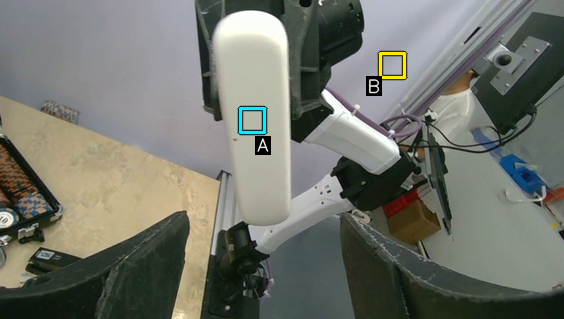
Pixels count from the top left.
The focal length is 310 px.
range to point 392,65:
29.1 inches
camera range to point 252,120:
5.0 inches
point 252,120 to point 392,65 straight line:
27.5 inches
